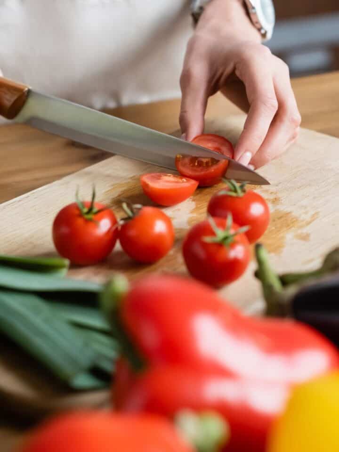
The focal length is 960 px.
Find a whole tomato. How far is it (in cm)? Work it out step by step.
Location: (85, 231)
Edge pixels: (61, 255), (108, 208)
Apparent size = sqrt((108 - 61)**2 + (255 - 208)**2) = 66 px
Physical size ~ 4.4 cm
Distance = focal length * physical size / apparent size = 960 * 4.4 / 66 = 64.0 cm
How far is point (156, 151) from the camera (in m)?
0.740
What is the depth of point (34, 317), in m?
0.561
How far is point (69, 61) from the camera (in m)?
0.890
